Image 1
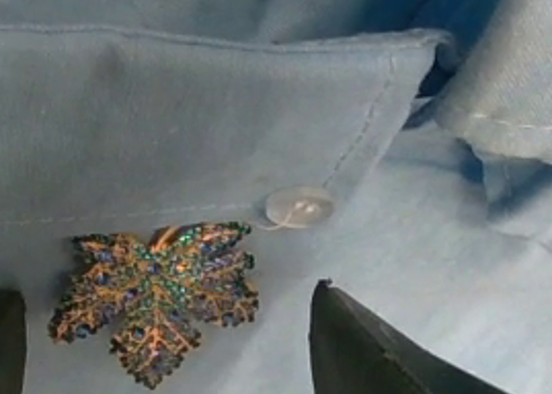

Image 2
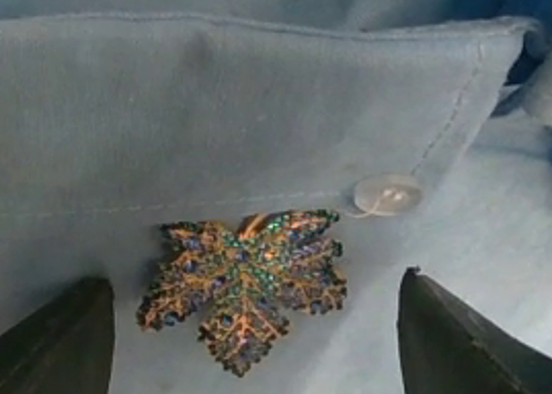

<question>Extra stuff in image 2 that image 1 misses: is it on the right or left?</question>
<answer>left</answer>
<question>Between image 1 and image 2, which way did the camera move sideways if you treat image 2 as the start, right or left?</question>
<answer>right</answer>
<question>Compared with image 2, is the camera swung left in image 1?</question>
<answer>no</answer>
